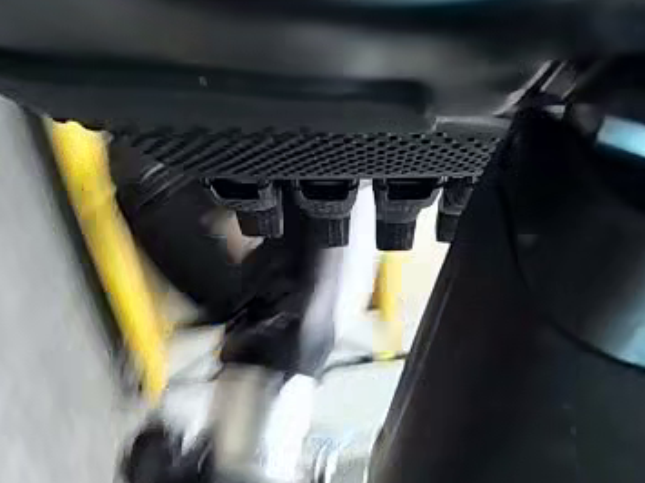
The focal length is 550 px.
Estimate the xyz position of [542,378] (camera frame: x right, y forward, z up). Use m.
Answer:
(0.025, 0.060, -0.016)

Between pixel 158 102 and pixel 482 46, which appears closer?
pixel 482 46

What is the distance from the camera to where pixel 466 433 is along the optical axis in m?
0.07

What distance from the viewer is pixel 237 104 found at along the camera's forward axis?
0.208ft

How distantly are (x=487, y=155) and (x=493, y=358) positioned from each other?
0.03 meters

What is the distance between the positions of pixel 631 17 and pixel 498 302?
0.103ft

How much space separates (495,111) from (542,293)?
0.067 ft

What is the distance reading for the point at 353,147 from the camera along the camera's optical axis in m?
0.08

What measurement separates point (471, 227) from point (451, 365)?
1.7 centimetres

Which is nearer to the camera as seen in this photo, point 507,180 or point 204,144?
point 507,180

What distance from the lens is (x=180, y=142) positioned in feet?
0.27

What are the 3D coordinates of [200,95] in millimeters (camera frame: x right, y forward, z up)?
(-13, 63, 16)

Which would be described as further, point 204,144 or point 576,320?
point 204,144

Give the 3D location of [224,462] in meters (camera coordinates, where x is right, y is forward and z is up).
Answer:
(-0.057, 0.320, -0.130)

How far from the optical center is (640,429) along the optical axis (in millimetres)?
57

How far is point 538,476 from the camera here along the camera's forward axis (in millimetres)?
63

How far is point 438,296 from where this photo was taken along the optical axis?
70 mm

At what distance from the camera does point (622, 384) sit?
57 mm

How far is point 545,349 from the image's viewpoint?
0.195 ft

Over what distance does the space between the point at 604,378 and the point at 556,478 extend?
1.4cm
